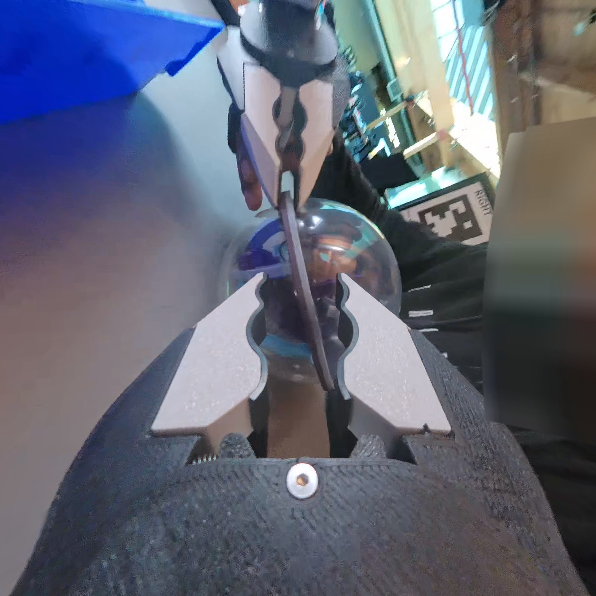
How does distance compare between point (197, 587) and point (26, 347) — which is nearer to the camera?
point (197, 587)

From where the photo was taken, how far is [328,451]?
318mm

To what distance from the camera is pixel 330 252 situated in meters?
0.17

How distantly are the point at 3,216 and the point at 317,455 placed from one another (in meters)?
0.32

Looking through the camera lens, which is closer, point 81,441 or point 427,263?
point 81,441

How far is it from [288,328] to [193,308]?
10.2cm

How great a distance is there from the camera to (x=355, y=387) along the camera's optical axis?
2.84 inches

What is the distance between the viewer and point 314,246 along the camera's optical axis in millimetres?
170

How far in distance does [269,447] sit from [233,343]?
0.635ft

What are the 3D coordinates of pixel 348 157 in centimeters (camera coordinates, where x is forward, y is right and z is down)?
(39.7, 7.7, -21.2)

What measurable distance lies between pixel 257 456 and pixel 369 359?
190mm

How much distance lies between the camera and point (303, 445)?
281 millimetres

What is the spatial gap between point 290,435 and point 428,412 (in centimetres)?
23.6

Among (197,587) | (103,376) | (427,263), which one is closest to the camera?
(197,587)

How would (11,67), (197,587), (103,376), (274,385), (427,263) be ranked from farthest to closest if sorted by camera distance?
(427,263), (274,385), (103,376), (11,67), (197,587)

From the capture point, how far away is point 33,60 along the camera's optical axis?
0.12 meters

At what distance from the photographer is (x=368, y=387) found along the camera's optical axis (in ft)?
0.24

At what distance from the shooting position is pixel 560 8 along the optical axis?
10.639 feet

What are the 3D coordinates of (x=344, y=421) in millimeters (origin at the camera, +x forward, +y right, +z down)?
(341, 61, 161)

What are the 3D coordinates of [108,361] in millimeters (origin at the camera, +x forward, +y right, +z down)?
(157, -111, 37)

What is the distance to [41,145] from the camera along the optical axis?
0.17m

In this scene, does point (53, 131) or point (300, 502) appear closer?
point (300, 502)

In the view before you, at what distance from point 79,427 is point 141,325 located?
6.6 cm
